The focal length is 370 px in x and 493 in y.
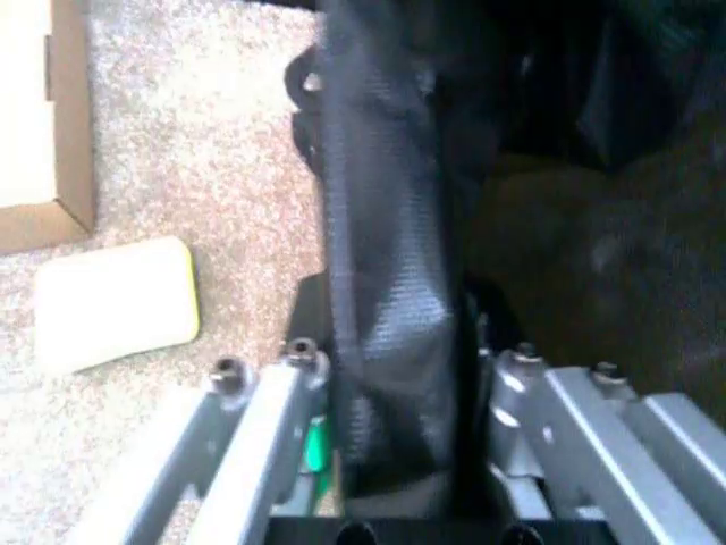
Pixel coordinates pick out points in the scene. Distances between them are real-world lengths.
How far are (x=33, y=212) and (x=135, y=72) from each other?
150mm

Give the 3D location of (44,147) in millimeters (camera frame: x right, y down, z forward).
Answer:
(-247, -75, 281)

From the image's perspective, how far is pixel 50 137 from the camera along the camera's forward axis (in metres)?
0.284

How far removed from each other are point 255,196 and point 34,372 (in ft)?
0.680

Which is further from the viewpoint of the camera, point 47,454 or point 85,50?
point 85,50

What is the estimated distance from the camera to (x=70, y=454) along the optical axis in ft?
0.921

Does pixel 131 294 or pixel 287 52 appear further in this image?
pixel 287 52

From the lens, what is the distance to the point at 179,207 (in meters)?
0.343

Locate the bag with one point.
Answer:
(386, 227)

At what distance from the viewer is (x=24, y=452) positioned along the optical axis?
27.5cm

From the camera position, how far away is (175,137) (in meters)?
0.358

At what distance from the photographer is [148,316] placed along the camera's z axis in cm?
29.5

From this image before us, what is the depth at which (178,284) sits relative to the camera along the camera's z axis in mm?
305

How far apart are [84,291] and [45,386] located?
2.55 inches

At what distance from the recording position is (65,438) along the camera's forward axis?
0.282 meters

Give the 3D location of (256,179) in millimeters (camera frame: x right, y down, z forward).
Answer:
(-105, -71, 365)

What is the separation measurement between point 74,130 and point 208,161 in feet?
0.359
